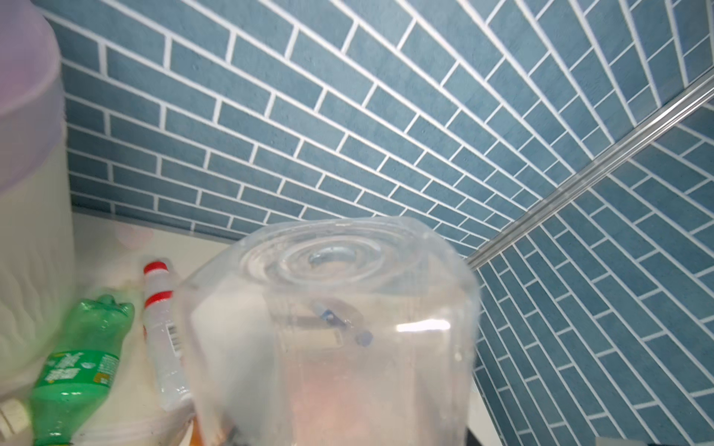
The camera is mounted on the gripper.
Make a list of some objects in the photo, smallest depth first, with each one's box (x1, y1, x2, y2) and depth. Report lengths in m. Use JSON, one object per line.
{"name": "green plastic bottle", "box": [29, 294, 135, 446], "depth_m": 0.256}
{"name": "clear bottle with red cap", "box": [143, 261, 191, 411], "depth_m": 0.322}

